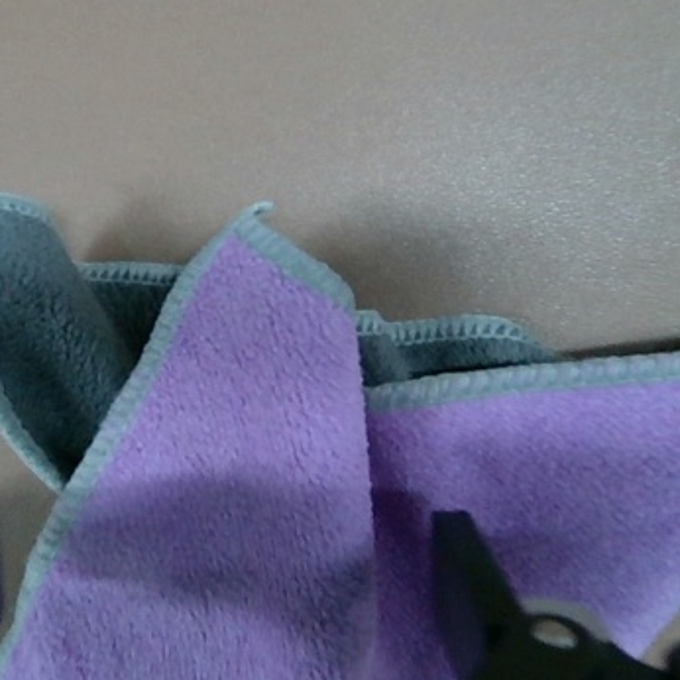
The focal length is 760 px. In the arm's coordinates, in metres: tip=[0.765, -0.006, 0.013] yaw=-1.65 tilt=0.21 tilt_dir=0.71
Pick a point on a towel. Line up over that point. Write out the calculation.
Towel: pixel (282, 521)
Where the gripper would land: (218, 525)
Offset right in the picture ≈ 0.016 m
Offset up in the picture ≈ 0.006 m
Picture right, in the arm's axes = (cos(yaw), sin(yaw)) = (cos(-1.65), sin(-1.65)) = (-0.079, -0.997)
Picture up, in the arm's axes = (-sin(yaw), cos(yaw)) = (0.997, -0.079)
Move = offset right * picture right + offset up * picture up = 0.016 * (-0.079, -0.997) + 0.006 * (0.997, -0.079) = (0.005, -0.016) m
New position = tip + move = (0.765, -0.006) + (0.005, -0.016) = (0.770, -0.022) m
Length of the move = sqrt(0.005^2 + (-0.016)^2) = 0.017 m
Lined up already (within 0.02 m)? 0.017 < 0.02, so yes
